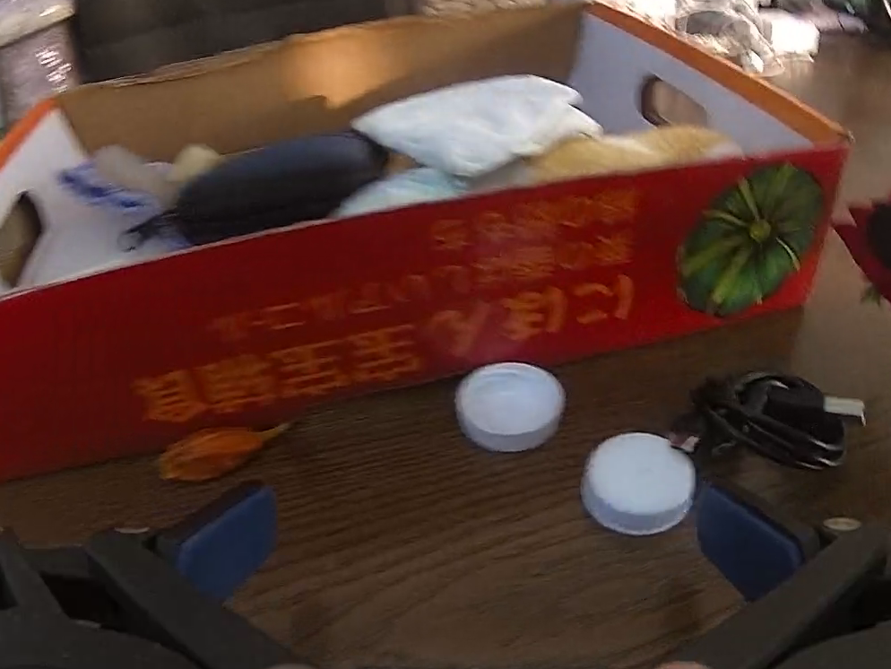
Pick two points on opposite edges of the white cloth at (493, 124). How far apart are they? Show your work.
Actual size ≈ 7.1 cm
Edge pixels: (391, 152), (579, 102)
Apparent size = √((579 - 391)² + (152 - 102)²) = 195 px
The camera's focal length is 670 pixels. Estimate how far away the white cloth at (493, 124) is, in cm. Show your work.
Distance from the camera = focal length × actual size / apparent size = 670 × 7.1 / 195 = 24.4 cm
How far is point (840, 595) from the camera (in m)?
0.072
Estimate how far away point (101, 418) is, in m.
0.178
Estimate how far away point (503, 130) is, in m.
0.221
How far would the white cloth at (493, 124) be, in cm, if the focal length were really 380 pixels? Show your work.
Distance from the camera = focal length × actual size / apparent size = 380 × 7.1 / 195 = 13.8 cm
